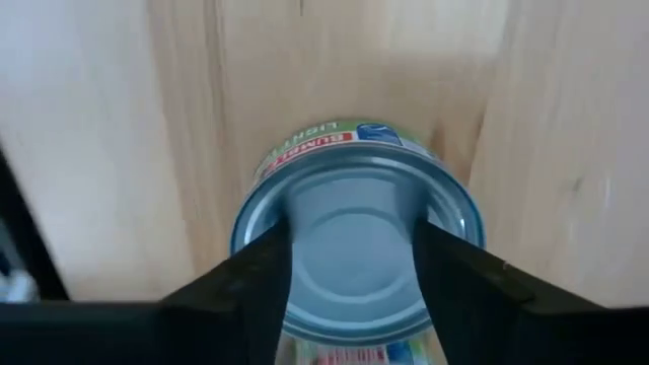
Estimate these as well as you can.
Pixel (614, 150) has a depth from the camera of 11.7 centimeters.
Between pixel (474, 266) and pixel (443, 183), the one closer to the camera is pixel (474, 266).
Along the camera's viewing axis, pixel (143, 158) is 11.6 centimeters out.
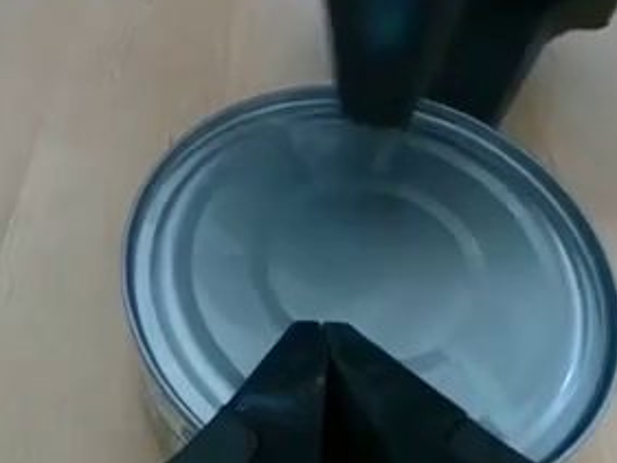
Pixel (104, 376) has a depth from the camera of 12.0 centimeters.
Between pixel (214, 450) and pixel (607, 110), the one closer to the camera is pixel (214, 450).
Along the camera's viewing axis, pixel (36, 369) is 11.9 centimeters out.
